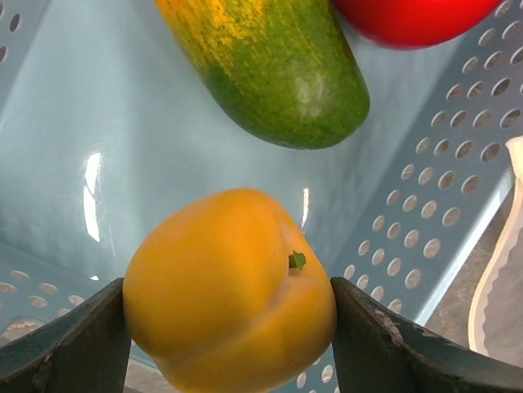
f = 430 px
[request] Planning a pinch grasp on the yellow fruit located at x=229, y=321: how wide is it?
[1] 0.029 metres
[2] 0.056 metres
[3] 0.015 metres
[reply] [2]
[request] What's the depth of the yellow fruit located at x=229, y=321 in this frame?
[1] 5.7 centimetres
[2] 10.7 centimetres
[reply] [2]
